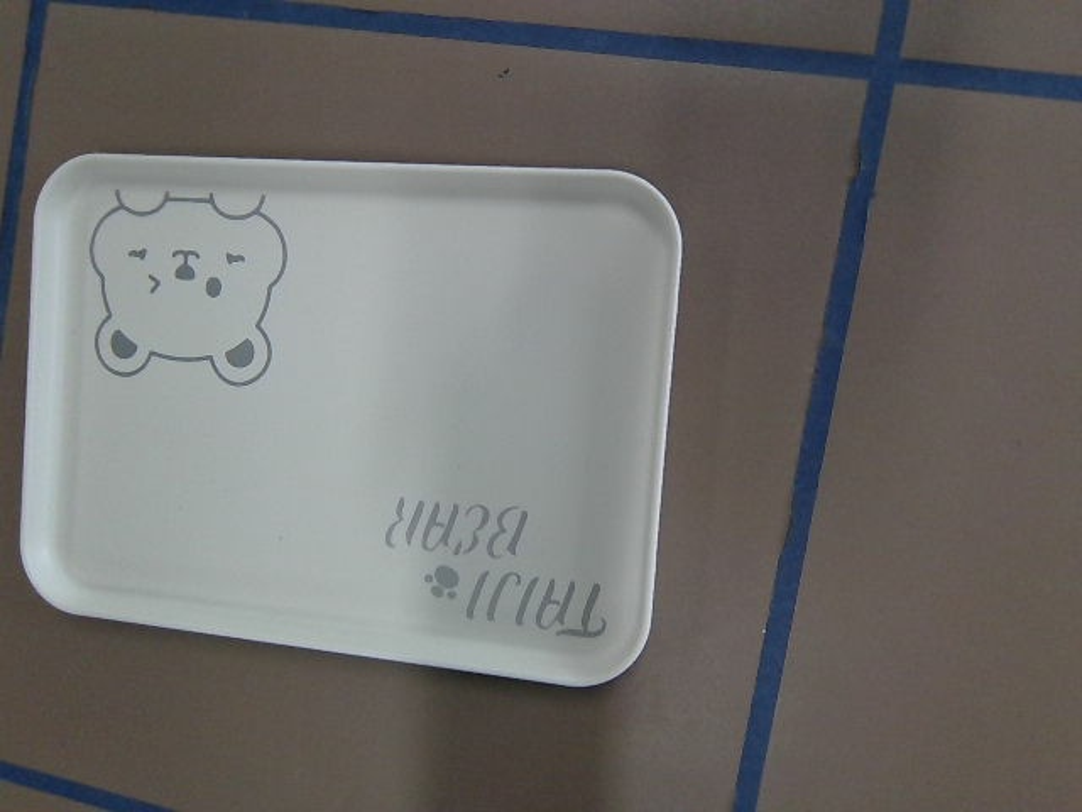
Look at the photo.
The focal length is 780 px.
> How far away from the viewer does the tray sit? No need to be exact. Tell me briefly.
Close to 36cm.
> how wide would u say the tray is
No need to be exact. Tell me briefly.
31cm
